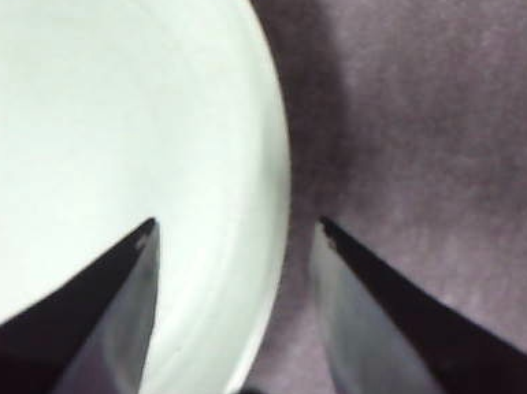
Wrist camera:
Along the gripper's forward direction, how far do the fingertips have left to the green plate located at column 23, row 118? Tell me briefly. 7.8 cm more.
Which way is the green plate located at column 23, row 118, left or right of the gripper jaws? Tell me briefly. Left!
